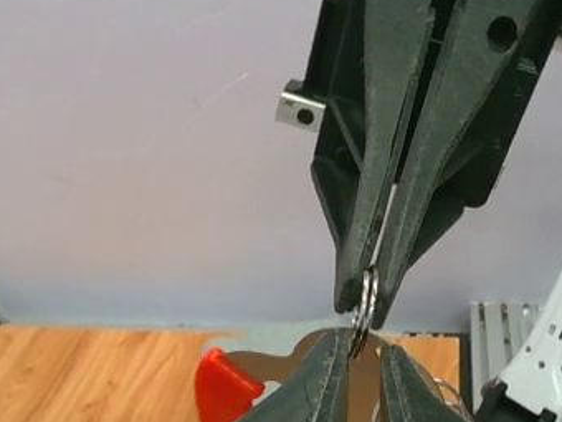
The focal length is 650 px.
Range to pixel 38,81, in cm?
82 cm
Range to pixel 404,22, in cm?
17 cm
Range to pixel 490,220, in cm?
79 cm
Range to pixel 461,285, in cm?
84 cm
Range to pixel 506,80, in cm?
19 cm
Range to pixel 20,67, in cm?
81 cm
